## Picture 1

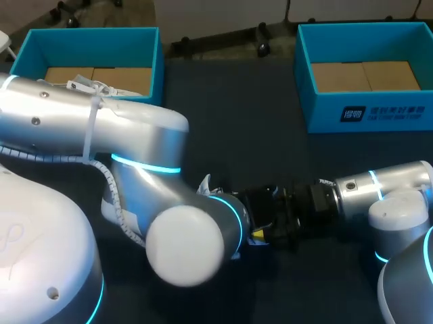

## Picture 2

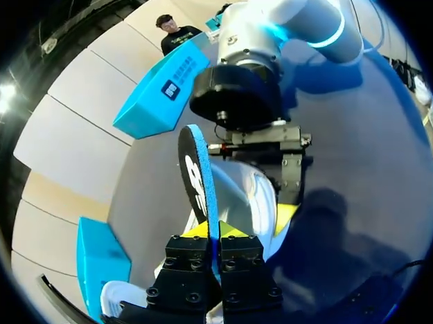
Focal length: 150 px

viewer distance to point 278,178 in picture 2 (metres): 0.19
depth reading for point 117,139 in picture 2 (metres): 1.48
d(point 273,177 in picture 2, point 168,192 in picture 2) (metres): 0.22
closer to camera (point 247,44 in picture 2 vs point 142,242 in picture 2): point 247,44 in picture 2
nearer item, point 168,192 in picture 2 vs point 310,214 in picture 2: point 310,214 in picture 2
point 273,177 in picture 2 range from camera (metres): 0.20
